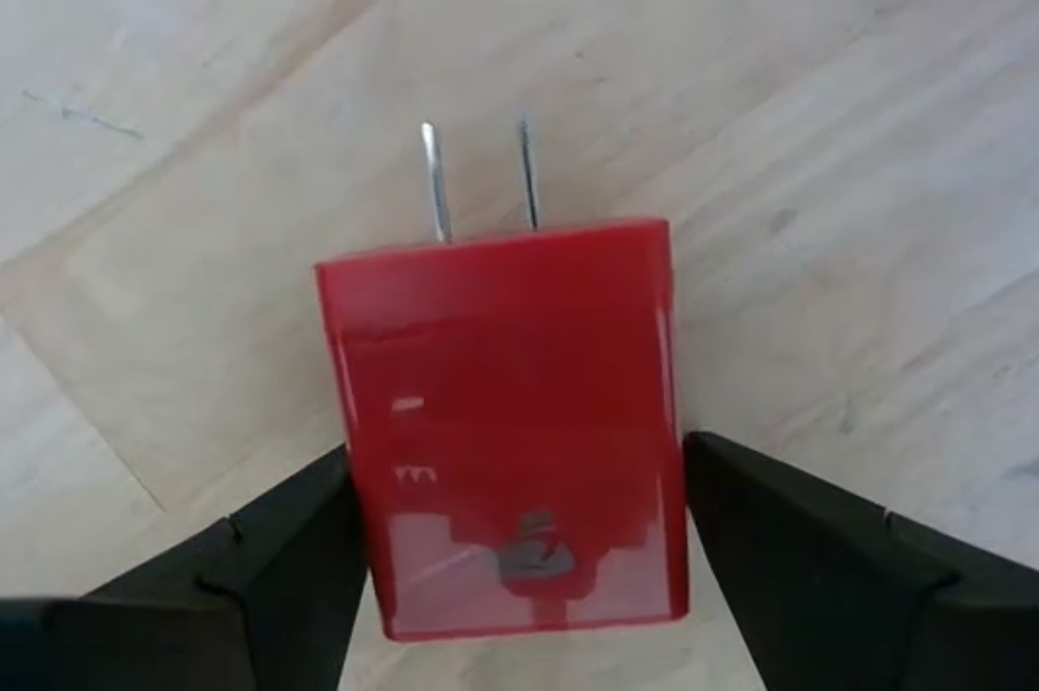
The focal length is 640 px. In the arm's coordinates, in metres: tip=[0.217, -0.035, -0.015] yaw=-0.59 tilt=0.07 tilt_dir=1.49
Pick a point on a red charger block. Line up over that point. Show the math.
Red charger block: pixel (500, 336)
Spot straight below the gripper: (532, 456)
Error right in the picture ≈ -0.006 m
Error up in the picture ≈ 0.027 m
Picture right, in the arm's axes = (cos(yaw), sin(yaw)) = (cos(-0.59), sin(-0.59)) = (0.831, -0.556)
Picture up, in the arm's axes = (-sin(yaw), cos(yaw)) = (0.556, 0.831)
Move = error right × picture right + error up × picture up = -0.006 × (0.831, -0.556) + 0.027 × (0.556, 0.831) = (0.010, 0.026) m
Goal = tip + move = (0.217, -0.035) + (0.010, 0.026) = (0.227, -0.009) m
Length of the move = √(0.010² + 0.026²) = 0.028 m
Already lined up (within 0.02 m)? 0.028 ≥ 0.02, so no
